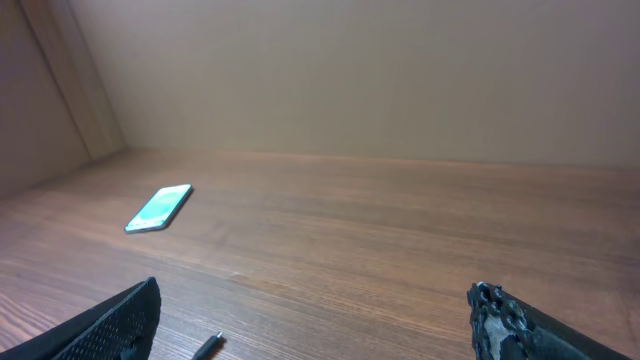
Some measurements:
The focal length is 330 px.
> So how far is point x=308, y=103 from point x=252, y=59? Answer in centimetres. Round it.
15cm
> Please report the distance between the lens and point x=384, y=225. Answer in centimetres. Round it.
44cm
> farther from camera: point x=379, y=232 than point x=252, y=59?
Nope
